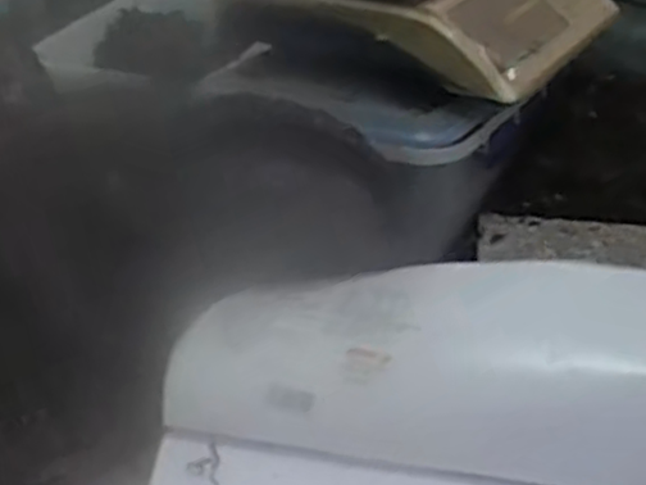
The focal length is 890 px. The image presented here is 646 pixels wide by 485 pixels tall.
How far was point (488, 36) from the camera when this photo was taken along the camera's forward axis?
2.697 ft

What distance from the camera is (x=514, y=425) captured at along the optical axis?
2.004 feet

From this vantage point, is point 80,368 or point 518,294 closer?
point 518,294

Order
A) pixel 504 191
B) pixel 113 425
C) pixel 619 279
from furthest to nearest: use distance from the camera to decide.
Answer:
1. pixel 504 191
2. pixel 113 425
3. pixel 619 279

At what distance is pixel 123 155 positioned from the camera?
0.732 m

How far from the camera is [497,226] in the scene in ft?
3.014

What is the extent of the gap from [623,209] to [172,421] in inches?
20.96

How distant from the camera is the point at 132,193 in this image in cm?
72.0

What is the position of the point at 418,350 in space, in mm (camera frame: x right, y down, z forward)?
(65, 74, 616)

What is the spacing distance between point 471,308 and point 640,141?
1.474 ft

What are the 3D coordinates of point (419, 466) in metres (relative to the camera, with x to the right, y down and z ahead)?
(0.066, 0.153, 0.615)

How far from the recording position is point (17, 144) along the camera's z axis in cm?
73.1

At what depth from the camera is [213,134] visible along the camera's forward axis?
73.6 cm

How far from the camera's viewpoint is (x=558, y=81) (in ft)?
3.291

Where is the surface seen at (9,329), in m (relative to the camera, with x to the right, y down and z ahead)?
(-0.243, 0.067, 0.683)

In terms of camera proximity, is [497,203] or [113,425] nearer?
[113,425]

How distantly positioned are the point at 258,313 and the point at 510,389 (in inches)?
7.20

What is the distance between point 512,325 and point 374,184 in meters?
0.169

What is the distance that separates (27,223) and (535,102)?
54.4 centimetres

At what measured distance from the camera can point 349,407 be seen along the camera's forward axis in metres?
0.615

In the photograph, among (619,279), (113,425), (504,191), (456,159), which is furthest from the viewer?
(504,191)

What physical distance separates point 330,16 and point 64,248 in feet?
1.167
